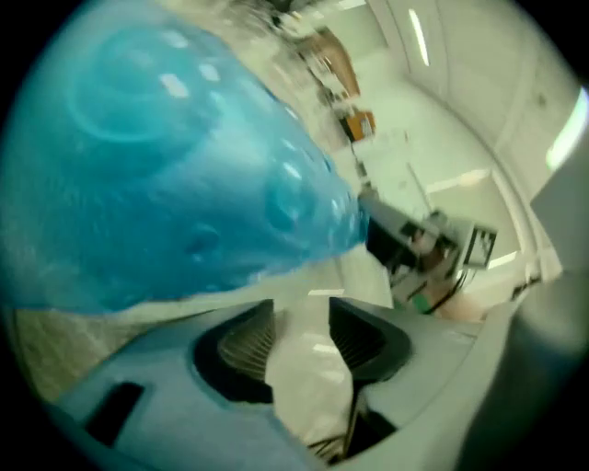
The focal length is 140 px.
From the camera's viewpoint, the farther of pixel (426, 203) and pixel (399, 155) is pixel (399, 155).
For pixel (388, 118) versus pixel (400, 180), closer to the camera is pixel (400, 180).
Seen from the camera, pixel (379, 174) lies at a depth of 1.91 m.
Looking through the camera, pixel (406, 193) is about 1.62 m away.
Pixel (426, 203) lies at a distance from pixel (400, 180) of about 0.50 m.
The camera sees pixel (406, 170) at a depth of 1.66 m.
